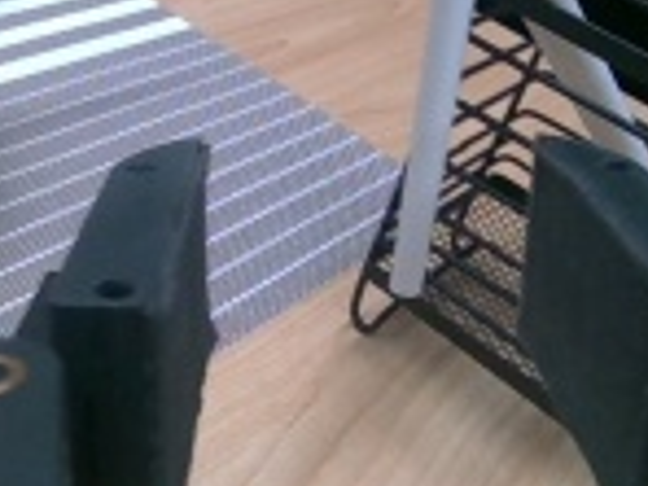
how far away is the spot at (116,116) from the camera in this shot 14.3 inches.
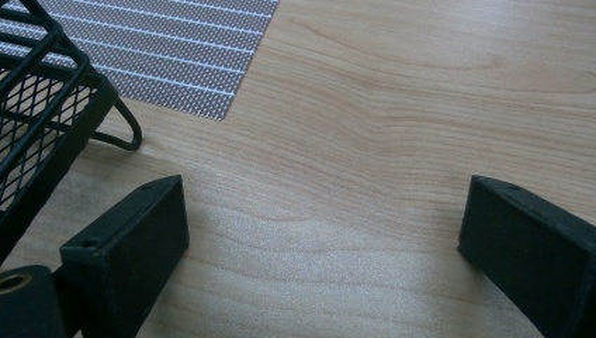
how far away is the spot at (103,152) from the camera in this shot 4.5 inches.
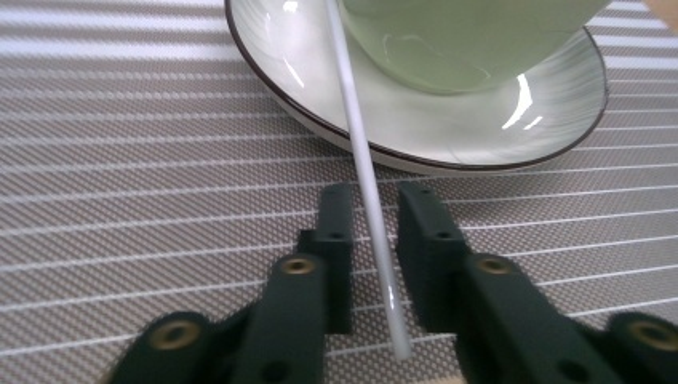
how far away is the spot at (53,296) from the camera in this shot 4.2 inches.
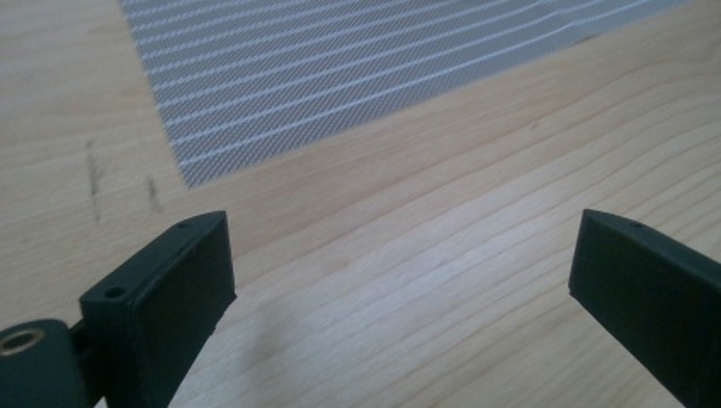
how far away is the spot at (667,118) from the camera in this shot 7.0 inches.
